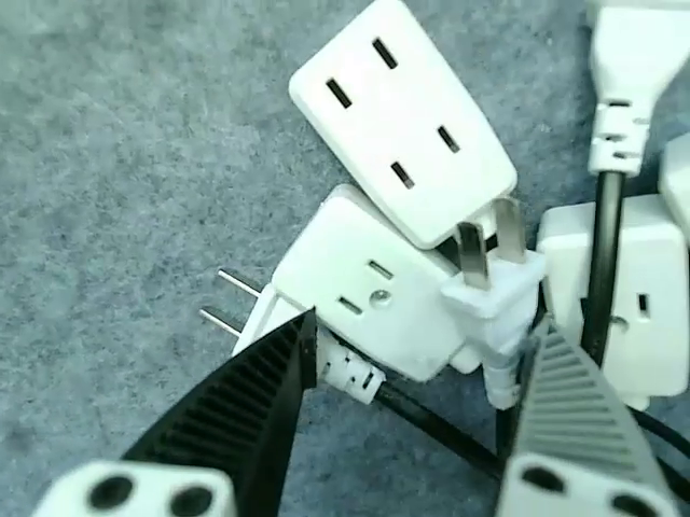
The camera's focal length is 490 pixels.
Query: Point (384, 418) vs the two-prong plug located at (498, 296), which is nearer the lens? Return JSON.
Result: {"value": "two-prong plug located at (498, 296)"}
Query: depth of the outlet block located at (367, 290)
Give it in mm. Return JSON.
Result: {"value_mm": 119}
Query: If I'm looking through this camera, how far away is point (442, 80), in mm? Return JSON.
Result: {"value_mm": 104}
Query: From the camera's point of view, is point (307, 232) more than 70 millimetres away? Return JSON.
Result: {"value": true}
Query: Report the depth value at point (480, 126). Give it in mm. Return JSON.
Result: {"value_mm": 106}
